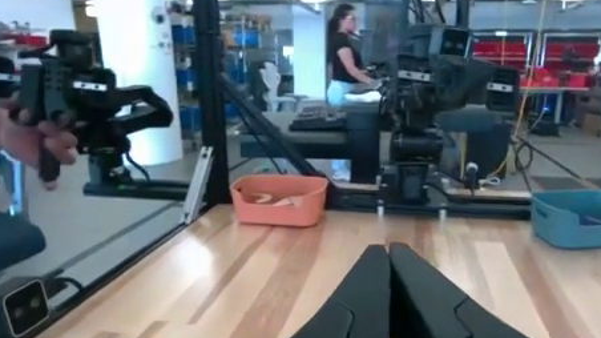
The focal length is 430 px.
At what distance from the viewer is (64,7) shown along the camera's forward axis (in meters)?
4.586

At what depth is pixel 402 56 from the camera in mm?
559

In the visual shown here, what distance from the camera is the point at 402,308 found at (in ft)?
0.256

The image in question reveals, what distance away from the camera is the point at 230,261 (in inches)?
22.93

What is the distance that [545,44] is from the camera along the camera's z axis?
4264 mm

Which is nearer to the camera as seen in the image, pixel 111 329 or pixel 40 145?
pixel 111 329

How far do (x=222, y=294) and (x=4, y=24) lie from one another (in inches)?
192.02

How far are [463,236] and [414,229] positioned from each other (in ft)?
0.252

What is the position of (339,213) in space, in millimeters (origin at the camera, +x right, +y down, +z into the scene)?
(72, 80, 765)

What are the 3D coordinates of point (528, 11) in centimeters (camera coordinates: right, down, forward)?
(230.6, -159.3, 421.9)

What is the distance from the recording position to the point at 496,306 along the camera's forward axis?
450 mm

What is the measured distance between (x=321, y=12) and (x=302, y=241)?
161.87 inches

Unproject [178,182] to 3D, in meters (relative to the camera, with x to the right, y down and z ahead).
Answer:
(-0.233, 0.029, 0.866)

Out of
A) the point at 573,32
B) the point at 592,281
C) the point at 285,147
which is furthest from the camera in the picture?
the point at 573,32

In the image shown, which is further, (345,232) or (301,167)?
(301,167)

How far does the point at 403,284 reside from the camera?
7.9 centimetres

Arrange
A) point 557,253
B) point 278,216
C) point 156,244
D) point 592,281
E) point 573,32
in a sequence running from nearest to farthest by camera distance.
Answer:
point 592,281 < point 557,253 < point 156,244 < point 278,216 < point 573,32

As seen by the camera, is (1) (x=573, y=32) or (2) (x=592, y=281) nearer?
(2) (x=592, y=281)

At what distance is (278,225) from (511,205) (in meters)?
0.413

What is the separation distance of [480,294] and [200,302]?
319mm

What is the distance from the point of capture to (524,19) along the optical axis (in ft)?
13.938

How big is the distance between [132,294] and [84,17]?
195.08 inches

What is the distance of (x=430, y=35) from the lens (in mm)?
623
